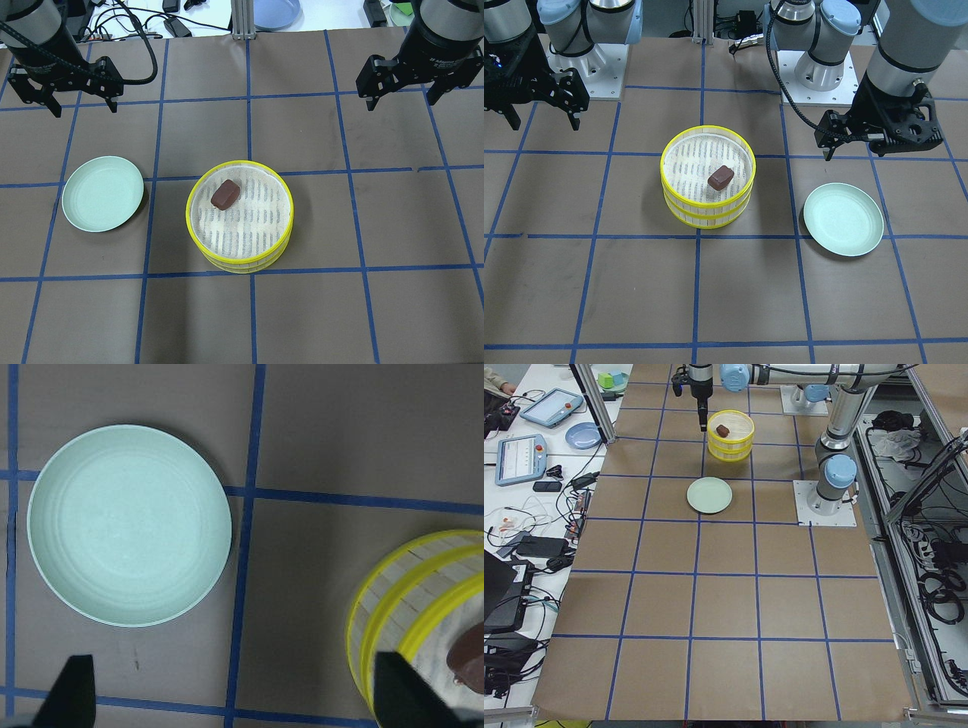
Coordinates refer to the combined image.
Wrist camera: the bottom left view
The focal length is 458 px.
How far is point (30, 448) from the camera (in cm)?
46.9
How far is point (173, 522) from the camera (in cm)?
46.8
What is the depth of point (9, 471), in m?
0.473
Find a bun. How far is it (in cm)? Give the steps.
Position in the image: (482, 656)
Edges: (478, 624), (478, 692)
Size in the image = 692 - 624 = 68 px
Actual size ≈ 5.7 cm
Depth = focal length * actual size / size in the image = 458 * 5.7 / 68 = 38.4 cm
